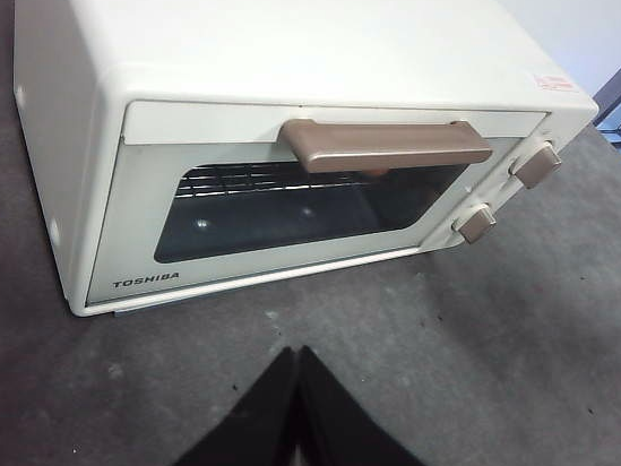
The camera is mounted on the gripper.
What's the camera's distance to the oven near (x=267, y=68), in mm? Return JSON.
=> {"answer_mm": 236}
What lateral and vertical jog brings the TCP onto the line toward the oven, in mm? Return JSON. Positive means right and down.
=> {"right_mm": -15, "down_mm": -61}
